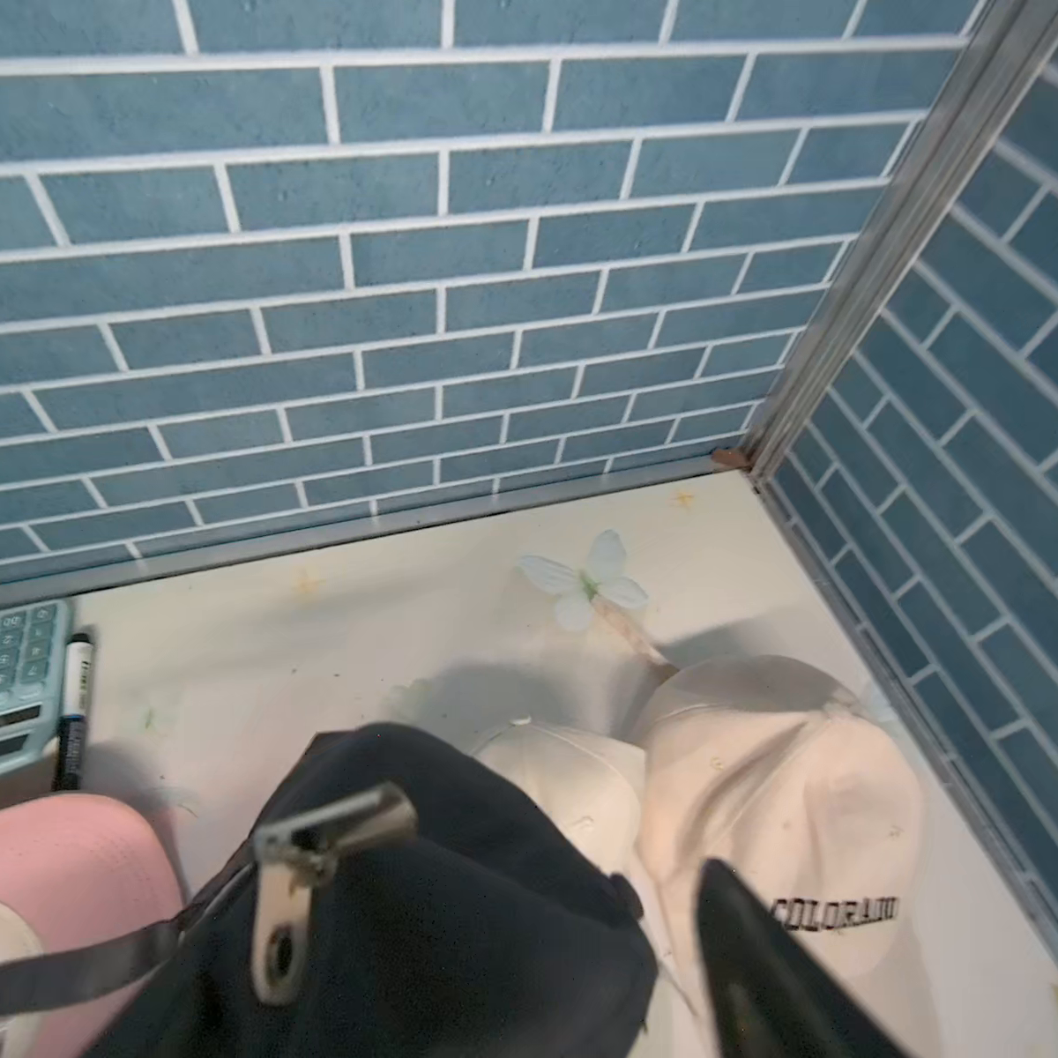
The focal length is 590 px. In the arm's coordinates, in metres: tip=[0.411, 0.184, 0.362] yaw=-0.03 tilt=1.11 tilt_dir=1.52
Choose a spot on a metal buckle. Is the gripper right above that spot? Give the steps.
Metal buckle: pixel (280, 957)
Spot straight below the gripper: (446, 990)
Offset right in the picture: about -0.027 m
Offset up in the picture: about -0.011 m (measured parallel to the ground, though from here the point appears above the landing spot)
Picture right, in the arm's axes = (cos(yaw), sin(yaw)) = (cos(-0.03), sin(-0.03)) = (1.000, -0.030)
Picture up, in the arm's axes = (-sin(yaw), cos(yaw)) = (0.030, 1.000)
Move = offset right * picture right + offset up * picture up = -0.027 * (1.000, -0.030) + (-0.011) * (0.030, 1.000) = (-0.027, -0.010) m
Goal = tip + move = (0.411, 0.184) + (-0.027, -0.010) = (0.384, 0.174) m
Length of the move = sqrt((-0.027)^2 + (-0.010)^2) = 0.029 m
Lined up (within 0.02 m)? 0.029 >= 0.02, so no
